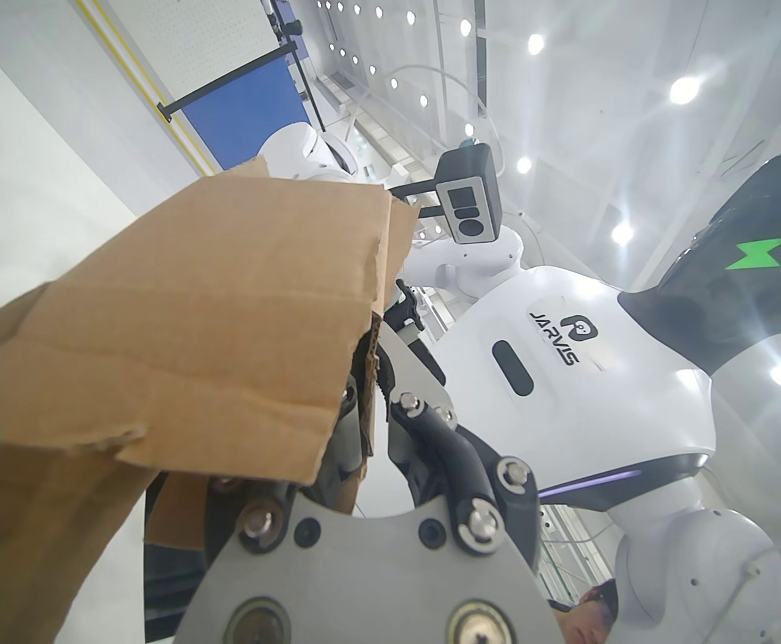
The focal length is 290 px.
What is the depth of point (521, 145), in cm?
428.9
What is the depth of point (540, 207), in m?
4.517
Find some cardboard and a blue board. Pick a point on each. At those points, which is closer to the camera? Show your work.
Cardboard: pixel (199, 345), depth ≈ 6.6 cm
Blue board: pixel (234, 119), depth ≈ 235.5 cm
Depths: 6.6 < 235.5
Answer: cardboard
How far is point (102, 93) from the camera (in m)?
1.530
